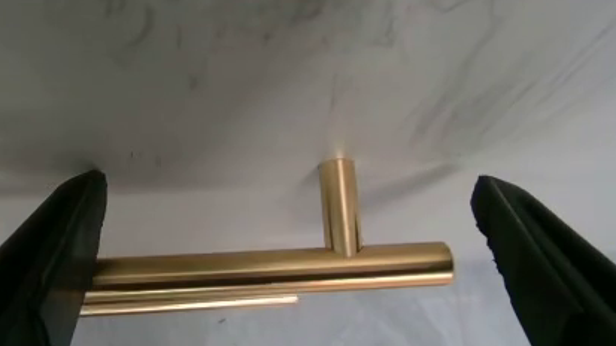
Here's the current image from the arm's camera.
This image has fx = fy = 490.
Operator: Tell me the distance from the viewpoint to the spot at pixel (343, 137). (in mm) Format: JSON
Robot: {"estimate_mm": 163}
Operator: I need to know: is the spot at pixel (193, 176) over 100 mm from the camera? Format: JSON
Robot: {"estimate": true}
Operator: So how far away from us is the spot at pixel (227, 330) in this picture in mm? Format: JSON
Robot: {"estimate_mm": 446}
